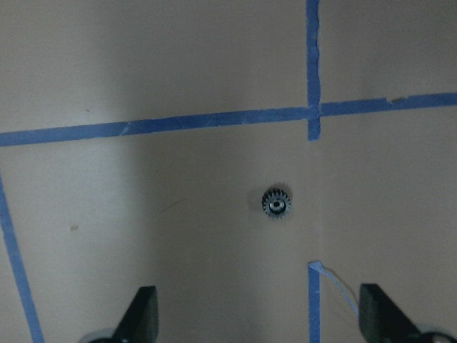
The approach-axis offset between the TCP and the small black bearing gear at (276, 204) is 10.6 cm.
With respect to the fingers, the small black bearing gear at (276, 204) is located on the right.
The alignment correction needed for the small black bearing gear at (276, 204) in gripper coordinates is 2.3 cm right and 2.1 cm up.
